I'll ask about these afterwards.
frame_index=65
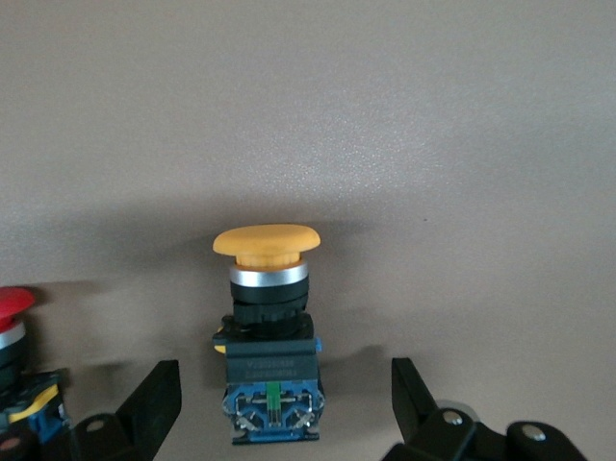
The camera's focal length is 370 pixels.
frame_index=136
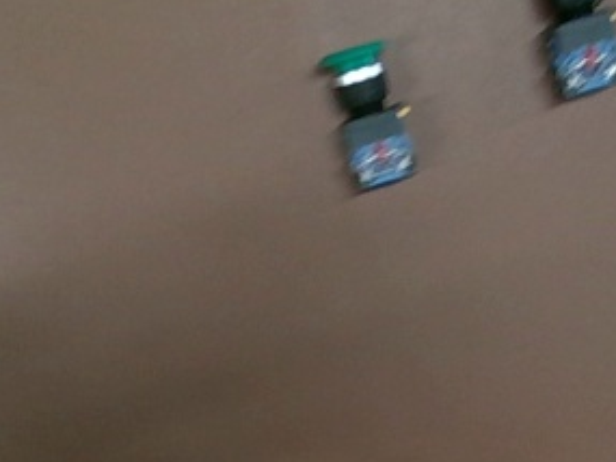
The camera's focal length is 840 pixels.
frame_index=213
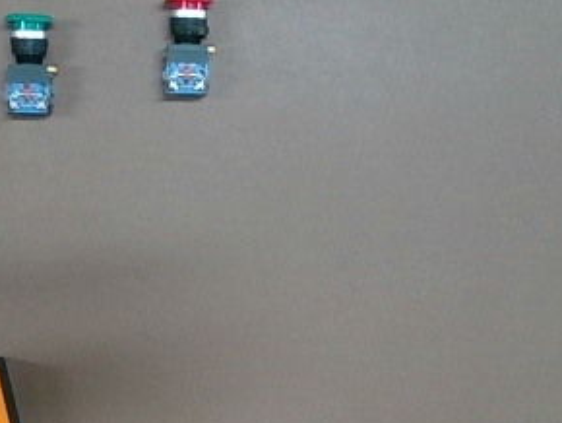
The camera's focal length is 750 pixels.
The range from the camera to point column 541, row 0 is 649 millimetres.
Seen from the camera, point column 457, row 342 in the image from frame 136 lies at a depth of 525 millimetres.
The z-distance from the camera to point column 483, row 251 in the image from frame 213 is 667 millimetres.
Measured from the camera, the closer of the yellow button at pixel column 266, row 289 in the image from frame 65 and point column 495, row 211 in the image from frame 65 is the yellow button at pixel column 266, row 289 in the image from frame 65.
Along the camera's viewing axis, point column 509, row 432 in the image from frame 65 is 98 millimetres out.
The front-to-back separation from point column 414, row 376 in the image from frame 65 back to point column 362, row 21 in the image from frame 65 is 21 millimetres.
